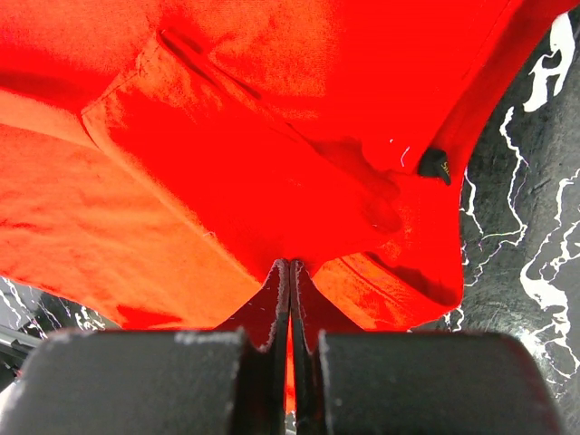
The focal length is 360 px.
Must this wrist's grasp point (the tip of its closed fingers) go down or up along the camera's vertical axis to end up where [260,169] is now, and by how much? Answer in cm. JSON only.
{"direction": "up", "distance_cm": 4.7}

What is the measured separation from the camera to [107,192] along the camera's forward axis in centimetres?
28.5

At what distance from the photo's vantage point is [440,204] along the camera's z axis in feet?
0.63

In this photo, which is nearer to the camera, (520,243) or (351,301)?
(520,243)

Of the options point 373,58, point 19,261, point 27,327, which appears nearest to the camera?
point 373,58

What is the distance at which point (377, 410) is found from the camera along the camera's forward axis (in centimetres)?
2.9

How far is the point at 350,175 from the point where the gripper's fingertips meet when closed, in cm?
6.8

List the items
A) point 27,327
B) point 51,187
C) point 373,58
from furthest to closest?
point 27,327, point 51,187, point 373,58

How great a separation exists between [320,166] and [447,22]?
8.6 cm

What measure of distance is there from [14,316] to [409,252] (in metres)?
0.55

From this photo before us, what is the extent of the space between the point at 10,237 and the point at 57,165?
15.6 centimetres

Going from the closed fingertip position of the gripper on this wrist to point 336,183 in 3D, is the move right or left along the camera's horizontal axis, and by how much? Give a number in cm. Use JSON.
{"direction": "right", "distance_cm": 2.4}

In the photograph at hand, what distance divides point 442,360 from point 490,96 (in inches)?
6.49

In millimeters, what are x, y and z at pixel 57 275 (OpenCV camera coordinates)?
(-258, 59, 383)

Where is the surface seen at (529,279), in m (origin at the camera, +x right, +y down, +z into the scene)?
(0.133, 0.033, 0.198)

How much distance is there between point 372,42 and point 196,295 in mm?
243

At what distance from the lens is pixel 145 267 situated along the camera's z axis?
1.042 ft

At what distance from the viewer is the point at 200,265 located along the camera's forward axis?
0.949 feet

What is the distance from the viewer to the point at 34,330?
1.616 feet

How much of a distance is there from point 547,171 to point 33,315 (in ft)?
1.89

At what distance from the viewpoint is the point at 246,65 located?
0.19m

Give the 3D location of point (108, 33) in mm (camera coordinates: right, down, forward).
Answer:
(-109, -111, 207)

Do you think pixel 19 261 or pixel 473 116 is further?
pixel 19 261

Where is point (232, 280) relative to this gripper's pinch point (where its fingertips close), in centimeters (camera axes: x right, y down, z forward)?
(-4.7, 2.8, 13.5)

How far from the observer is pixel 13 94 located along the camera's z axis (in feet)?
0.77

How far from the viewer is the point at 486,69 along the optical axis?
0.15 metres

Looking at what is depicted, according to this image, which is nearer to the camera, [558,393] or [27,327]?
[558,393]
